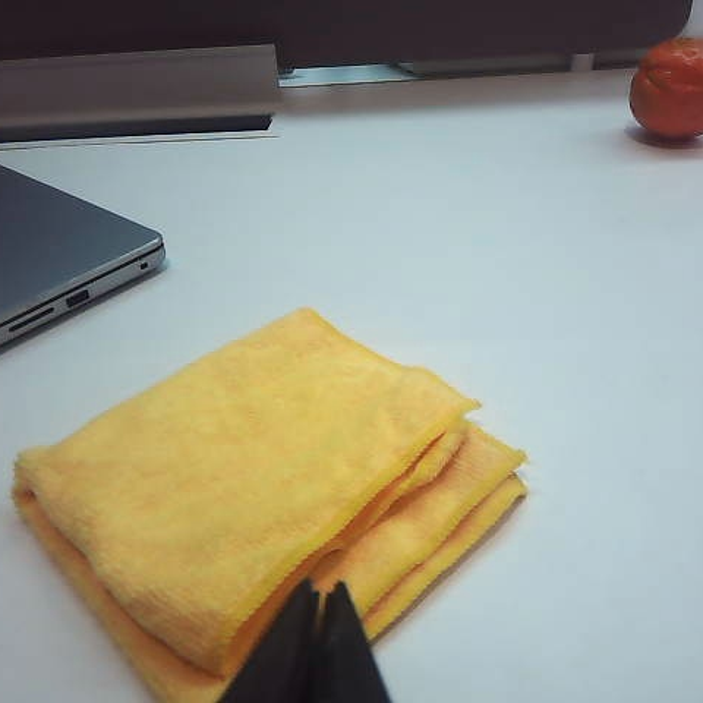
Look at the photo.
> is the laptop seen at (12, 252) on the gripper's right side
No.
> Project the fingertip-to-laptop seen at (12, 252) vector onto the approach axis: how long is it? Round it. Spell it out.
Thirty-one centimetres.
